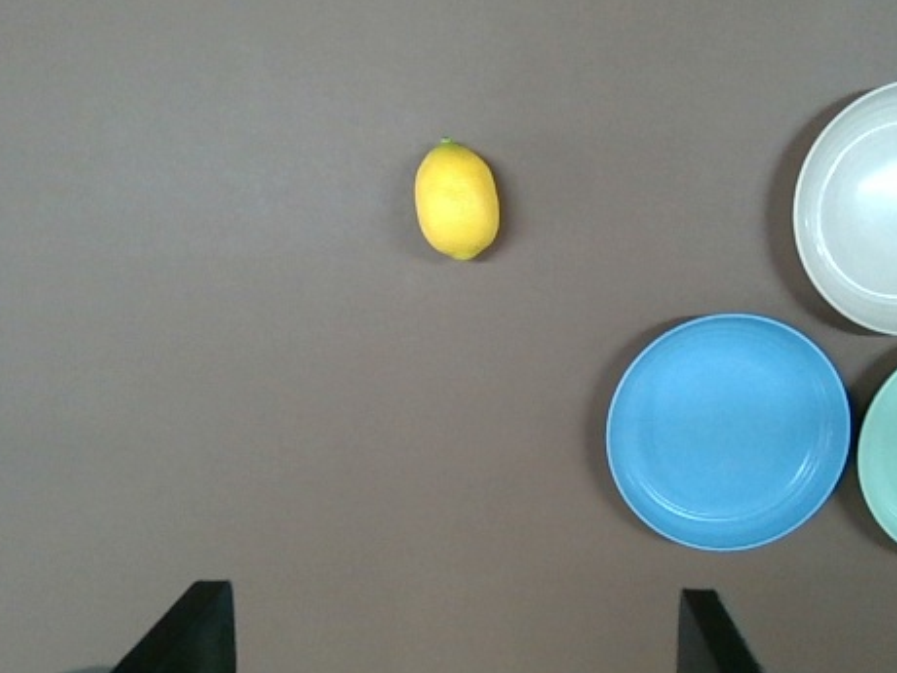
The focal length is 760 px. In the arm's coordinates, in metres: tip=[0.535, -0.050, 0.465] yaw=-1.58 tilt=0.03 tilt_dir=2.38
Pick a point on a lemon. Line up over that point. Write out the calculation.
Lemon: pixel (457, 199)
Going straight down, the gripper lands at: (506, 352)
Error right in the picture ≈ -0.031 m
Error up in the picture ≈ 0.121 m
Picture right, in the arm's axes = (cos(yaw), sin(yaw)) = (cos(-1.58), sin(-1.58)) = (-0.009, -1.000)
Picture up, in the arm's axes = (-sin(yaw), cos(yaw)) = (1.000, -0.009)
Move = error right × picture right + error up × picture up = -0.031 × (-0.009, -1.000) + 0.121 × (1.000, -0.009) = (0.121, 0.030) m
Target = tip + move = (0.535, -0.050) + (0.121, 0.030) = (0.656, -0.020) m
Distance to move = √(0.121² + 0.030²) = 0.125 m
Already lined up (within 0.02 m)? 0.125 ≥ 0.02, so no
